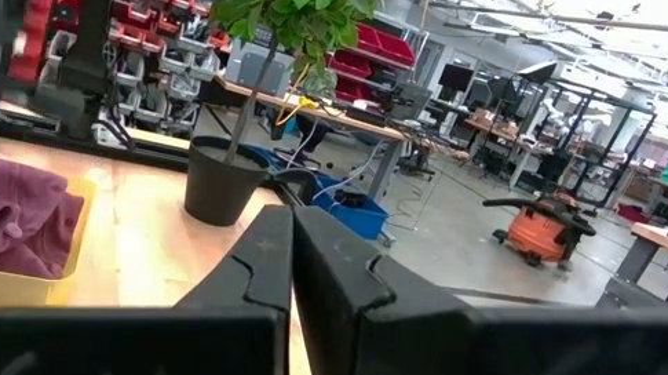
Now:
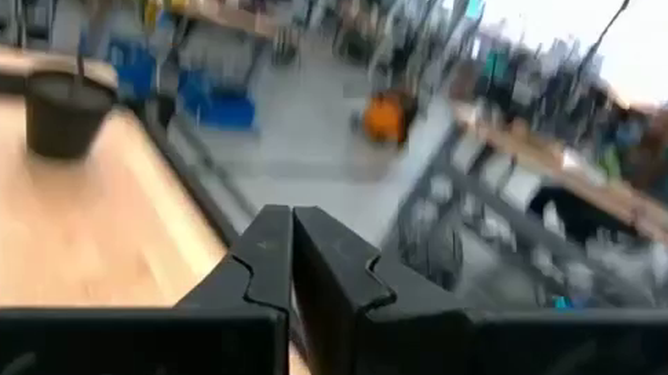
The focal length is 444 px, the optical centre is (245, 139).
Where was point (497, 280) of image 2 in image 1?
out of view
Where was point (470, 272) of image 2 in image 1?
out of view
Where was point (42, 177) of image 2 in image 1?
[197, 235]
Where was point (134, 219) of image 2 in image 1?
hidden
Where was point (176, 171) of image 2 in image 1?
hidden
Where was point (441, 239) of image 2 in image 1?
out of view
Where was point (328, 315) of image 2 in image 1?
on the gripper
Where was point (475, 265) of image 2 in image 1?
out of view
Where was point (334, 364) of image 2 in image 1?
on the gripper
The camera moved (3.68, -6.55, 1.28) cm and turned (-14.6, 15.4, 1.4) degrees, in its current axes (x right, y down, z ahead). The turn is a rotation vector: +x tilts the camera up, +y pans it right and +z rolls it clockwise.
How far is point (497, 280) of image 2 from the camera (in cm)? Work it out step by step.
In image 1: out of view, so can't triangulate
Estimated depth ≈ 222.3 cm
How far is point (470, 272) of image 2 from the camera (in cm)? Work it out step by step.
In image 1: out of view, so can't triangulate
Estimated depth ≈ 235.0 cm
